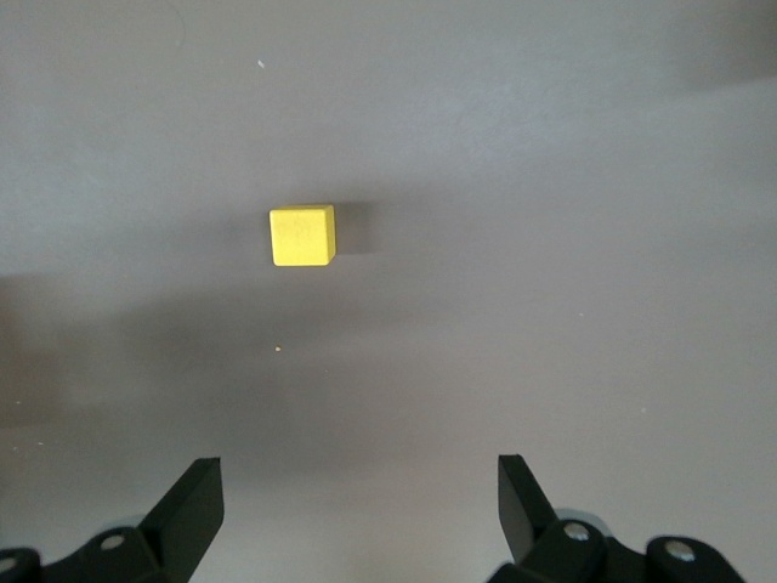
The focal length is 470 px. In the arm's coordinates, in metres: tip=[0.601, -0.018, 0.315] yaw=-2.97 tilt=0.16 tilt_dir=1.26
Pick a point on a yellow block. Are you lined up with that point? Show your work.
Yellow block: pixel (304, 227)
Spot straight below the gripper: (401, 272)
Offset right in the image ≈ -0.082 m
Offset up in the image ≈ 0.052 m
Image right, in the arm's axes = (cos(yaw), sin(yaw)) = (cos(-2.97), sin(-2.97)) = (-0.985, -0.171)
Image up, in the arm's axes = (-sin(yaw), cos(yaw)) = (0.171, -0.985)
Move = offset right × image right + offset up × image up = -0.082 × (-0.985, -0.171) + 0.052 × (0.171, -0.985) = (0.090, -0.037) m
Target = tip + move = (0.601, -0.018) + (0.090, -0.037) = (0.691, -0.055) m
Distance to move = √(0.090² + (-0.037)²) = 0.097 m
Lined up (within 0.02 m)? 0.097 ≥ 0.02, so no
